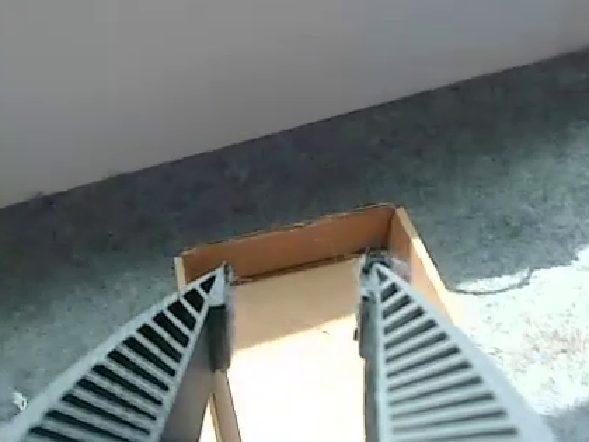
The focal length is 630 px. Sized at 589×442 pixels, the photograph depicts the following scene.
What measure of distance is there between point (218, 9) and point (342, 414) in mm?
275

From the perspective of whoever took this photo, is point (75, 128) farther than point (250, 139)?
No

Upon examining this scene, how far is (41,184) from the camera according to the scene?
1.606ft

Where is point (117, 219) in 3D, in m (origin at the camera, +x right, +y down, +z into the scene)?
(-0.137, -0.001, 0.481)

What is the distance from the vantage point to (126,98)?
457 millimetres

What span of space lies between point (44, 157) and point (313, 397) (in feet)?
0.876

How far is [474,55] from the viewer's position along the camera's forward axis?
0.556m

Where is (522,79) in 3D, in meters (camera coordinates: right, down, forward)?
(0.201, -0.126, 0.575)

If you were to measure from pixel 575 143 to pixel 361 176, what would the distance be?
0.172 metres

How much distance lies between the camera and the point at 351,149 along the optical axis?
0.524m

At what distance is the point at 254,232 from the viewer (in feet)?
1.393

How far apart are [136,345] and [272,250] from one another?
0.326m

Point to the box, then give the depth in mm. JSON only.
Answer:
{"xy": [282, 366], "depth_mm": 401}

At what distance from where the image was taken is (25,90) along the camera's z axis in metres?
0.421

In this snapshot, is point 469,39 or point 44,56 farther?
point 469,39

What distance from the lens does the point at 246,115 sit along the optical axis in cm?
51.3

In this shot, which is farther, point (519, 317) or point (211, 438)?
point (519, 317)

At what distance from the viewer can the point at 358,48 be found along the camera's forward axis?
50.2cm
